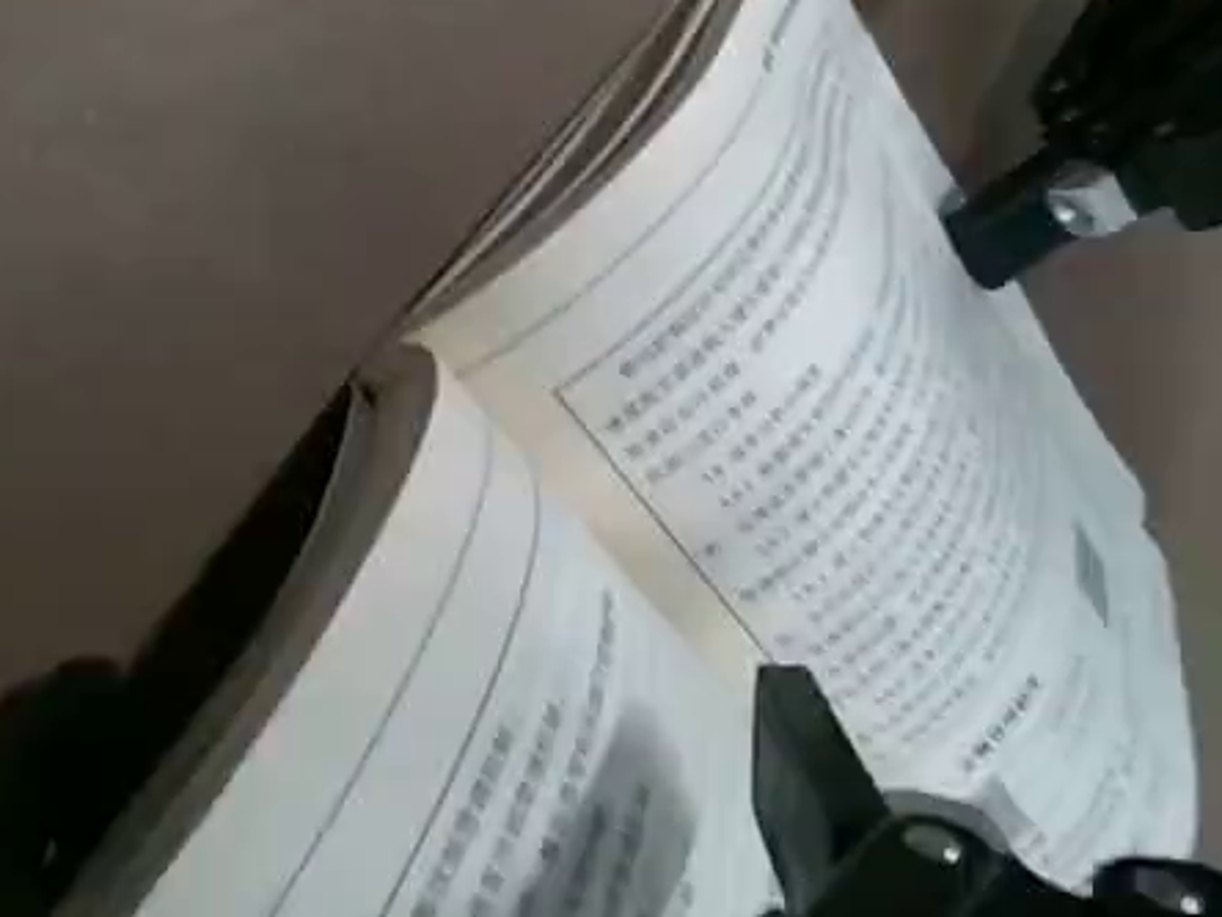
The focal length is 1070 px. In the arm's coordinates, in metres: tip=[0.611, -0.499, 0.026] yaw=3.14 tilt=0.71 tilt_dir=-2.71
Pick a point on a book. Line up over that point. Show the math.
Book: pixel (703, 422)
Spot straight below the gripper: (446, 680)
Offset right in the picture ≈ 0.054 m
Offset up in the picture ≈ 0.039 m
Picture right, in the arm's axes = (cos(yaw), sin(yaw)) = (cos(3.14), sin(3.14)) = (-1.000, 0.002)
Picture up, in the arm's axes = (-sin(yaw), cos(yaw)) = (-0.002, -1.000)
Move = offset right × picture right + offset up × picture up = 0.054 × (-1.000, 0.002) + 0.039 × (-0.002, -1.000) = (-0.054, -0.039) m
Goal = tip + move = (0.611, -0.499) + (-0.054, -0.039) = (0.557, -0.538) m
Distance to move = √((-0.054)² + (-0.039)²) = 0.067 m
Lined up to begin with (within 0.02 m)? 0.067 ≥ 0.02, so no
